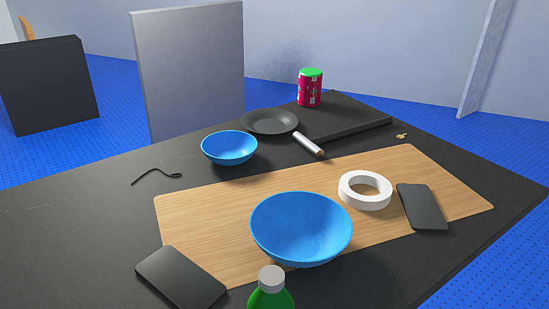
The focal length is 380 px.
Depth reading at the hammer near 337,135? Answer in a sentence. The camera is separated from the hammer near 337,135 by 103 centimetres.
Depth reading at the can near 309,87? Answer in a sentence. The camera is separated from the can near 309,87 by 118 centimetres.
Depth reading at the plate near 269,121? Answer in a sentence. The camera is separated from the plate near 269,121 by 113 centimetres.
